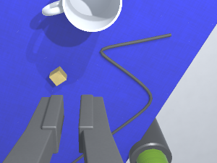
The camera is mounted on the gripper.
> I'd like to know which is nearer the camera: the surface at column 57, row 61 or the surface at column 67, row 134.
The surface at column 57, row 61
> I'd like to know the distance between the mug at column 89, row 0 and the surface at column 56, row 69.
13.7 centimeters
> Which one is more in the foreground, the mug at column 89, row 0 or the surface at column 113, row 121?
The mug at column 89, row 0
> Tell me the distance from the viewpoint to the surface at column 56, row 69.
47.6 centimeters
> What depth does the camera see the block at column 58, row 76 at?
46.7 centimeters
> Need depth of the surface at column 70, row 142 from the camera.
56.1 centimeters
